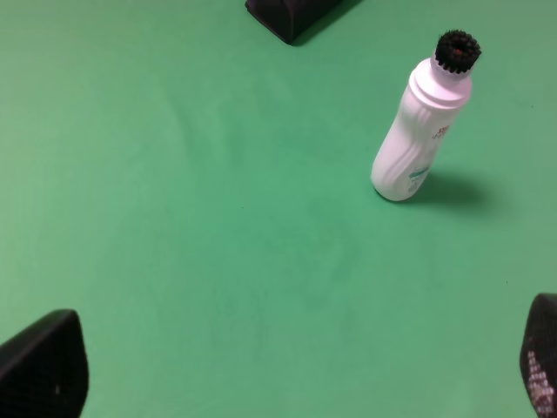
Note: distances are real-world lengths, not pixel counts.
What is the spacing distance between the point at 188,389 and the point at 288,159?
0.201m

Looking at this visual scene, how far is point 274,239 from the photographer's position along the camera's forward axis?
1.330ft

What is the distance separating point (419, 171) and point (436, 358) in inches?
5.18

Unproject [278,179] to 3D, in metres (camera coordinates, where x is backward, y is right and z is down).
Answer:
(-0.436, 0.001, -0.023)

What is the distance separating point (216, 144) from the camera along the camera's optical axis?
45.0cm

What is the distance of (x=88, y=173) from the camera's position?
42.3 cm

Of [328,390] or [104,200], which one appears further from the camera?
[104,200]

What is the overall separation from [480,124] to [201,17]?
29.0cm

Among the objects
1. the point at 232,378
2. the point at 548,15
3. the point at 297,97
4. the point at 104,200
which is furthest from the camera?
the point at 548,15

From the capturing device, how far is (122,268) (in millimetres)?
383

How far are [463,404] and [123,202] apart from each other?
0.283 metres

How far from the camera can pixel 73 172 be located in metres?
0.423

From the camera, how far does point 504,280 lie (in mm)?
402

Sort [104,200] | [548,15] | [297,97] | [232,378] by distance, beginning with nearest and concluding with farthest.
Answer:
1. [232,378]
2. [104,200]
3. [297,97]
4. [548,15]

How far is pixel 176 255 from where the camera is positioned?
392 mm

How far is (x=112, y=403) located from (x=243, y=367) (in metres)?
0.084

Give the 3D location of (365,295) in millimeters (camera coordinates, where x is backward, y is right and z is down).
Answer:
(-386, 64, 64)

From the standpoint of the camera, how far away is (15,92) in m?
0.462

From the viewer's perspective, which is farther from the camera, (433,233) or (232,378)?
(433,233)

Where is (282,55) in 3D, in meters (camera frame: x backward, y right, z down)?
(-0.516, 0.004, -0.148)

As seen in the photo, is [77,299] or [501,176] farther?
[501,176]

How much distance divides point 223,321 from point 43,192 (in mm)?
174

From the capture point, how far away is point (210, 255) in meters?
0.394
